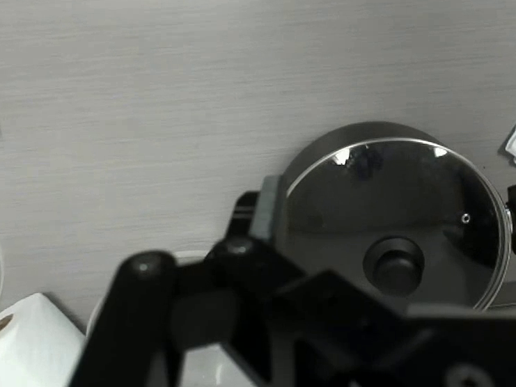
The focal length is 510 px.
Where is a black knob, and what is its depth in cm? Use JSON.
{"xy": [394, 257], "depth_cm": 47.7}
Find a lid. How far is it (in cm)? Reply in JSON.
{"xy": [397, 220], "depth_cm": 50.9}
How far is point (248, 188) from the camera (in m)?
0.612
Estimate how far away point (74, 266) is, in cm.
62.8
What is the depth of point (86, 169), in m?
0.595
